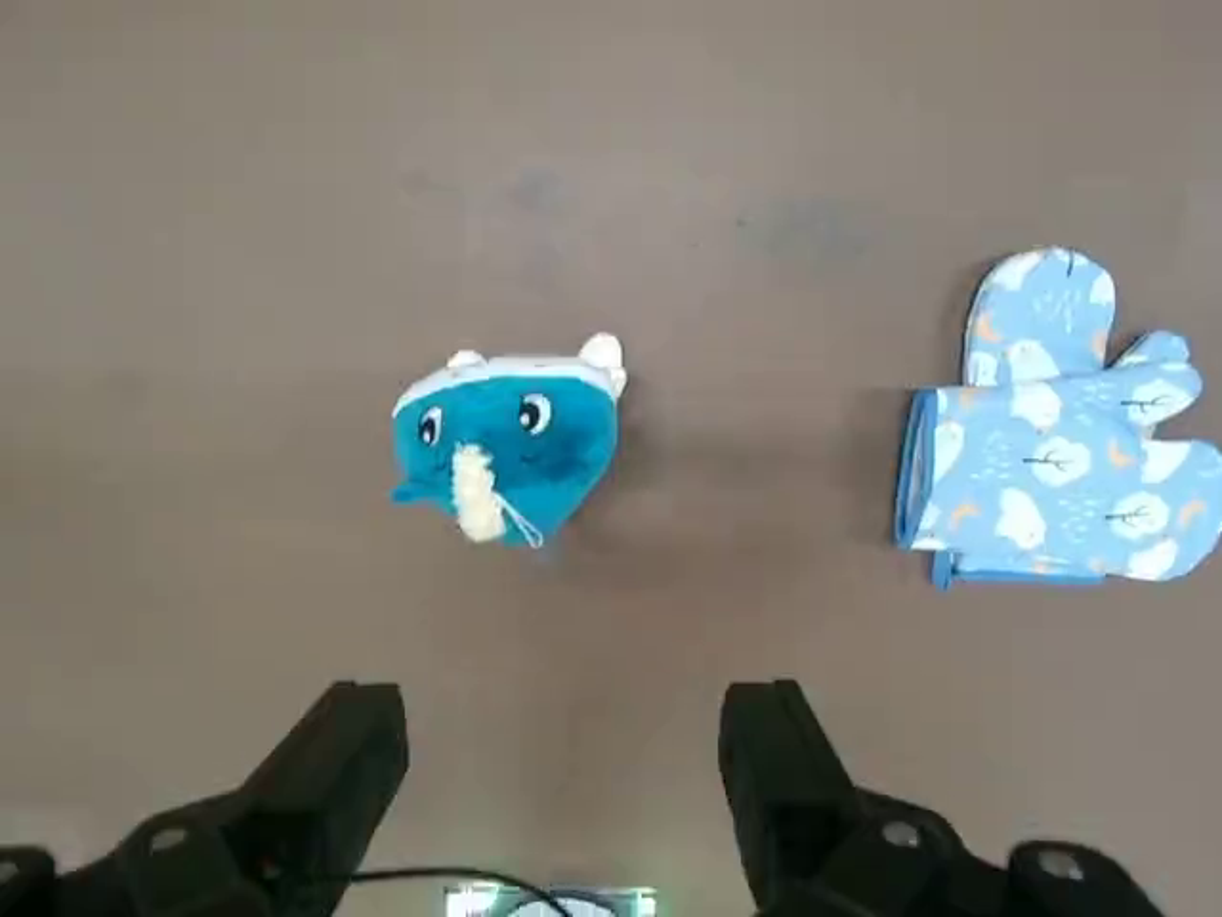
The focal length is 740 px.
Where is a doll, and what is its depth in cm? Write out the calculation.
Pixel: (506, 442)
Opposite edges: (394, 446), (617, 439)
Apparent size = sqrt((617 - 394)**2 + (446 - 439)**2) = 223 px
Physical size ~ 13.4 cm
Depth = focal length * physical size / apparent size = 740 * 13.4 / 223 = 44.5 cm
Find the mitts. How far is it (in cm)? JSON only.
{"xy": [1060, 449], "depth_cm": 55.8}
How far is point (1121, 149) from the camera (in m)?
0.542
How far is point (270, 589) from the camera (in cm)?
62.8
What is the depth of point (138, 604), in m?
0.632
